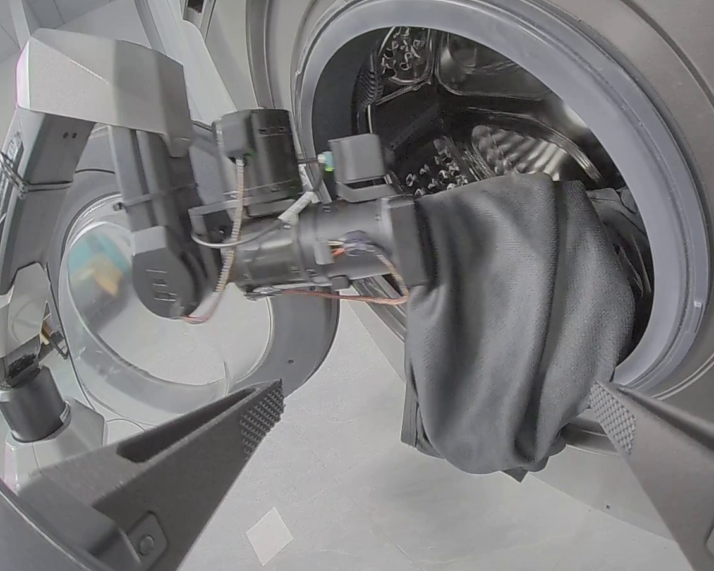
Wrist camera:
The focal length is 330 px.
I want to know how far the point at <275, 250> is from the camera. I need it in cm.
~22 centimetres.
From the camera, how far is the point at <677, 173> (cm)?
~7 centimetres.
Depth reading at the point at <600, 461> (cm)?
~25 centimetres.
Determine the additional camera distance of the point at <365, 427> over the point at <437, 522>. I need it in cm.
~23 centimetres.
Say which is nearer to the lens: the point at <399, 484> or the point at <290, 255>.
The point at <290, 255>.
